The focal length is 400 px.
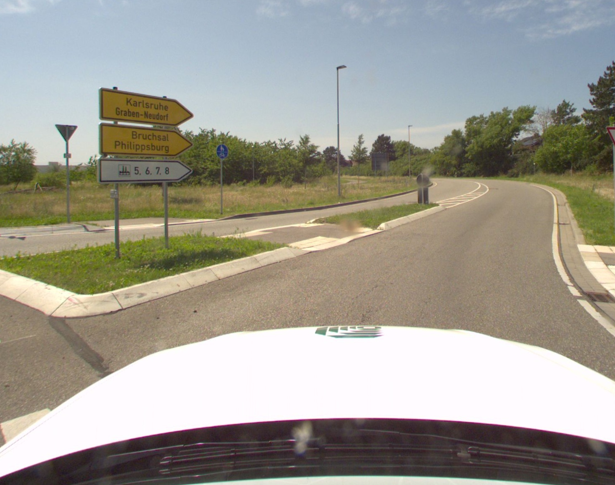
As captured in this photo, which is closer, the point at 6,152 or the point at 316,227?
the point at 316,227

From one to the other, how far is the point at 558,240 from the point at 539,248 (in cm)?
143

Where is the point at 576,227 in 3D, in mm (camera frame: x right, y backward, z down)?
(7439, -10644, -387)

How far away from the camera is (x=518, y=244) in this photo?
8.89 m

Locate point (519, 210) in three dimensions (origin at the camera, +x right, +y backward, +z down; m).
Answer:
(8.99, -16.41, -1.29)

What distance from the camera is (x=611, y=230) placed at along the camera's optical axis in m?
9.86

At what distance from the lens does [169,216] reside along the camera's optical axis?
1763 cm

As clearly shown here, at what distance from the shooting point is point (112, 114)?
662 cm

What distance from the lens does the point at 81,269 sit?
6404 mm

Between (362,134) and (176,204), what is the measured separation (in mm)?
25889

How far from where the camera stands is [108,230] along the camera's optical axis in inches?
515

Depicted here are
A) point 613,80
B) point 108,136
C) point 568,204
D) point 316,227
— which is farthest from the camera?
point 613,80

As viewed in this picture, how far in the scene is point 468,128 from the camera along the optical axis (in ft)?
224

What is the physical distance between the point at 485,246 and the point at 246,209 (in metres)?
12.0

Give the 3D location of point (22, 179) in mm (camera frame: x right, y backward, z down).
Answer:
(-42977, -64838, -9923)

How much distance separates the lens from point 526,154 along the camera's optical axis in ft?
203

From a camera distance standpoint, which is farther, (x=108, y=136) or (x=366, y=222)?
(x=366, y=222)

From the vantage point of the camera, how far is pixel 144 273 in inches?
230

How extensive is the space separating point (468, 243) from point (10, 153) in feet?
251

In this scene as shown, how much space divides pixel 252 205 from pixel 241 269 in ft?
42.2

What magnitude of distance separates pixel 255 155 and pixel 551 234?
52.4 metres

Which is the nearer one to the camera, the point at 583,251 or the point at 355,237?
the point at 583,251

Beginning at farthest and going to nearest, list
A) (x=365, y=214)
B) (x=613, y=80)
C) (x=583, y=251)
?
1. (x=613, y=80)
2. (x=365, y=214)
3. (x=583, y=251)
